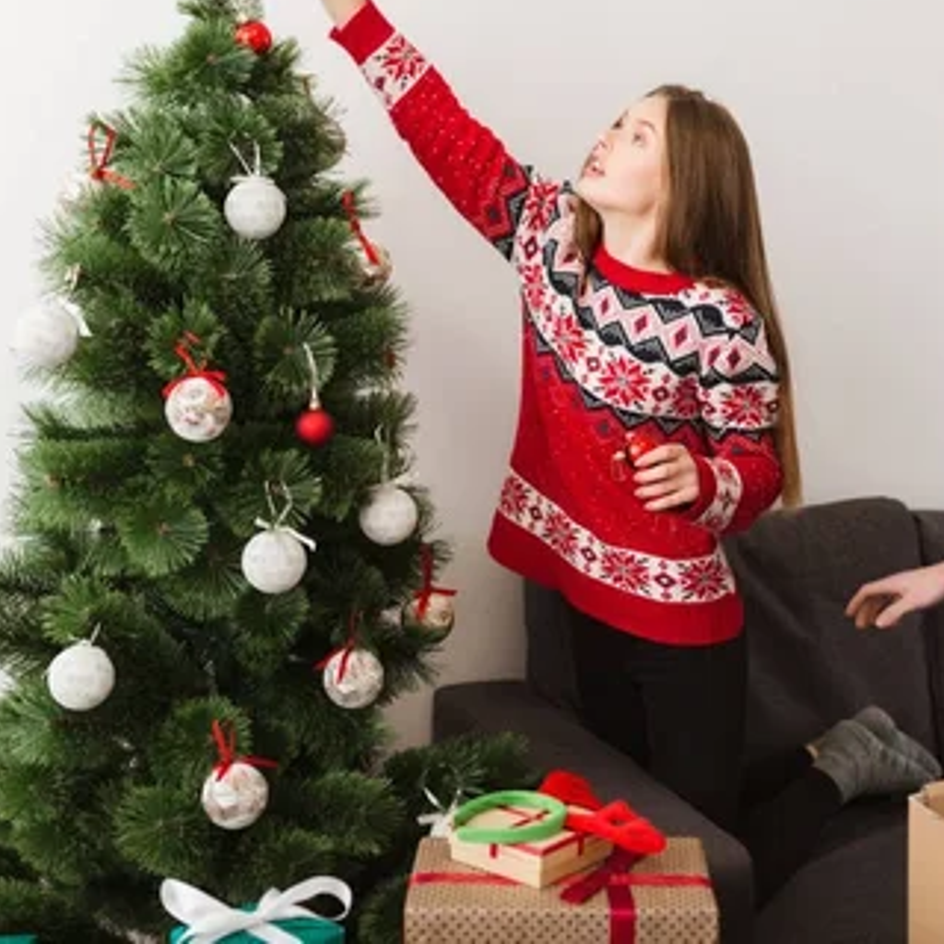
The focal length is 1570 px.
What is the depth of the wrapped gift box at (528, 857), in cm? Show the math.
Edges: (445, 843), (610, 850)
Physical span ≈ 16.8 cm
Apparent span = √((610 - 445)² + (850 - 843)²) = 165 px
Distance = focal length × physical span / apparent span = 1570 × 16.8 / 165 = 159.9 cm
